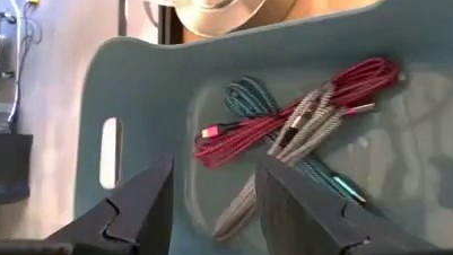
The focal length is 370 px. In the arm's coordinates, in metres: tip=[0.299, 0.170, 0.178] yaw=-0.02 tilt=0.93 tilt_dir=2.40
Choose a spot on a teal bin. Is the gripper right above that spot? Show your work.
Teal bin: pixel (436, 152)
Spot straight below the gripper: (400, 176)
Error right in the picture: about 0.022 m
Error up in the picture: about 0.013 m
Picture right, in the arm's axes = (cos(yaw), sin(yaw)) = (cos(-0.02), sin(-0.02)) = (1.000, -0.020)
Picture up, in the arm's axes = (-sin(yaw), cos(yaw)) = (0.020, 1.000)
Move = error right * picture right + error up * picture up = 0.022 * (1.000, -0.020) + 0.013 * (0.020, 1.000) = (0.022, 0.013) m
New position = tip + move = (0.299, 0.170) + (0.022, 0.013) = (0.321, 0.183) m
Length of the move = sqrt(0.022^2 + 0.013^2) = 0.026 m
Lined up (within 0.02 m)? 0.026 >= 0.02, so no
